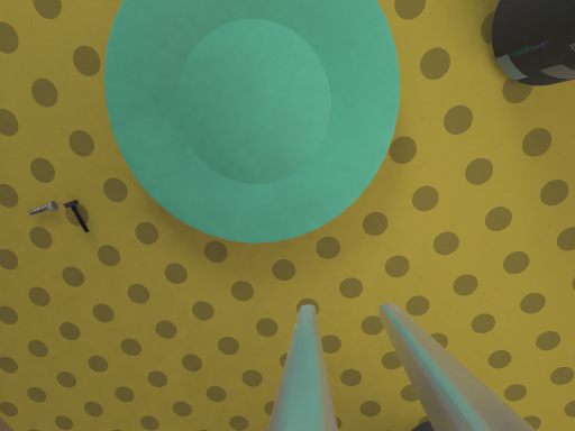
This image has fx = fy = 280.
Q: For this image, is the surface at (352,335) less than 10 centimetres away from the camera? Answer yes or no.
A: no
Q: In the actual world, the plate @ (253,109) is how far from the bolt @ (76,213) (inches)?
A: about 6.5 inches
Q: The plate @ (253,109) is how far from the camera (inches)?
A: about 7.9 inches
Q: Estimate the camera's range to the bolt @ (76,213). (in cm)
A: about 22.5 centimetres
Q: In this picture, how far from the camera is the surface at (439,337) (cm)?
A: about 24.6 centimetres
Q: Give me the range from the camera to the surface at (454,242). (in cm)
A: about 22.3 centimetres
